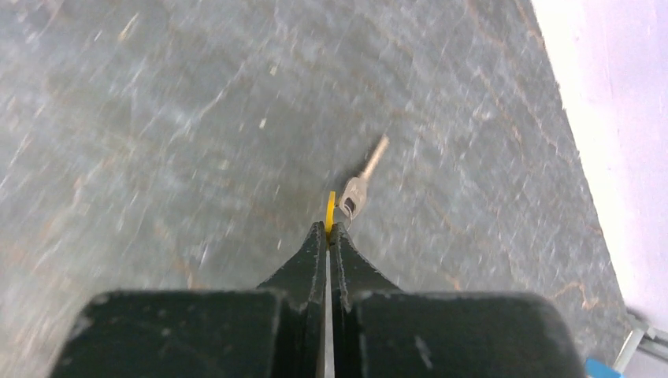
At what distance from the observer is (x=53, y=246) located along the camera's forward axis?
5.23 inches

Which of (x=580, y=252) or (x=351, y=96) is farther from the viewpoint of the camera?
(x=580, y=252)

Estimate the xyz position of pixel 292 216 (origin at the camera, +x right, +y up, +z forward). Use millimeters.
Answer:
(-21, -14, 181)

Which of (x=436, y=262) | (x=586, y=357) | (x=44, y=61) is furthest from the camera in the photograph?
(x=586, y=357)

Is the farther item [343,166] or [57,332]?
[343,166]

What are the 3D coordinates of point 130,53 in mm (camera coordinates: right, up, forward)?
(-81, 55, 136)

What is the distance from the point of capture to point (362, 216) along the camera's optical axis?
20.4 cm

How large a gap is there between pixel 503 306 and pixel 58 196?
15.8 cm

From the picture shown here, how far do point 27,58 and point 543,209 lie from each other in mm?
349

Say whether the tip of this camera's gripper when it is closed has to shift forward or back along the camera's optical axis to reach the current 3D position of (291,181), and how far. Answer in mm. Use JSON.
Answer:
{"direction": "forward", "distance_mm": 28}

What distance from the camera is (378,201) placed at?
0.681ft

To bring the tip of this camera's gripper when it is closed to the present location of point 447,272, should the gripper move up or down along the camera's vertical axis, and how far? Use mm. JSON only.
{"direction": "down", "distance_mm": 44}

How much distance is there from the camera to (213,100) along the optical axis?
0.153 metres

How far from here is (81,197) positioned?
0.135 metres

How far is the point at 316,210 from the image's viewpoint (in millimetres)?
187

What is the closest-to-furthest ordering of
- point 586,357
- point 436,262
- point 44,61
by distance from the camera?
point 44,61
point 436,262
point 586,357

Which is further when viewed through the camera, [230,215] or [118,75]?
[230,215]

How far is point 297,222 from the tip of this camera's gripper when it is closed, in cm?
3.8

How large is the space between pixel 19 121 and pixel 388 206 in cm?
17.7

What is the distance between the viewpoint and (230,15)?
0.497 ft

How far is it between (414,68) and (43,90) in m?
0.180

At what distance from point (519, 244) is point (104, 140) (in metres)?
0.300

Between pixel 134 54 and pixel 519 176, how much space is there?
272 millimetres

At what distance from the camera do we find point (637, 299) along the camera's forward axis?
42.9cm

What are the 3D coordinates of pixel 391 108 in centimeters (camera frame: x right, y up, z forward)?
(3.5, 4.8, 20.1)

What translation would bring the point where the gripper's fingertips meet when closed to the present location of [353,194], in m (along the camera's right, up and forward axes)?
(0.014, 0.014, 0.046)

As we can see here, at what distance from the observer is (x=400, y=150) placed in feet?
0.688
